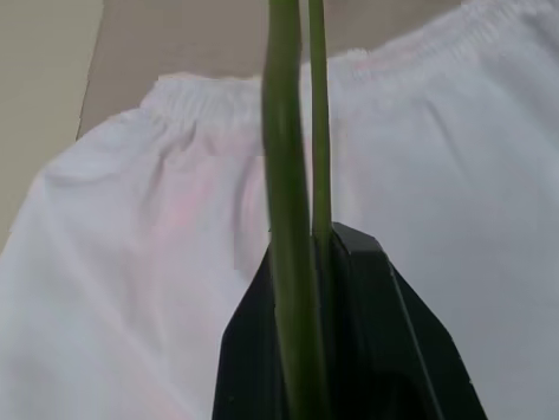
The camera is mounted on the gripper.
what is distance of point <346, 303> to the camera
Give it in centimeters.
7.0
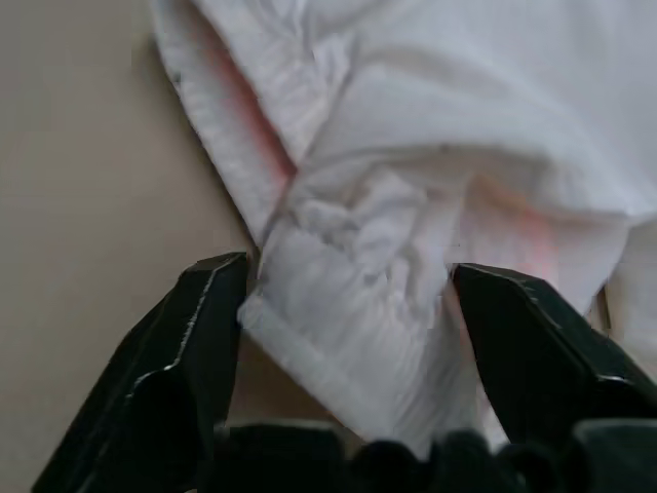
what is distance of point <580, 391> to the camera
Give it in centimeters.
6.0
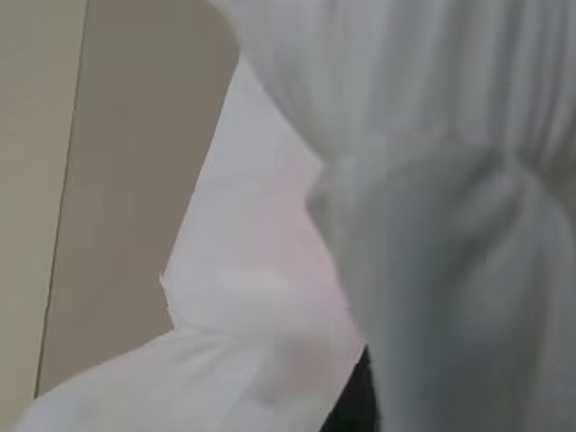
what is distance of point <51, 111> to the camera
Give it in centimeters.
39.4
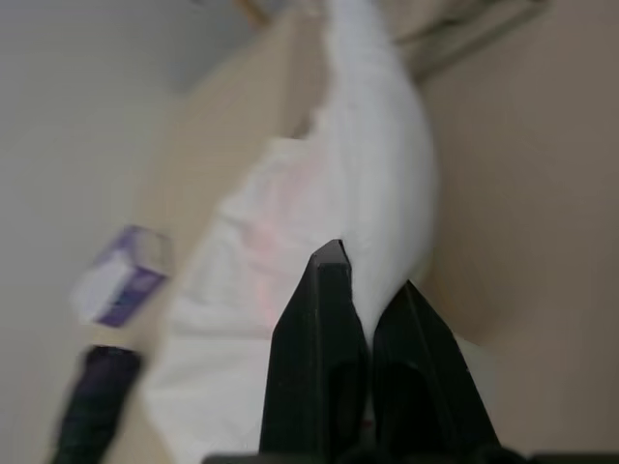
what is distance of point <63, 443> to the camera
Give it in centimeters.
40.1
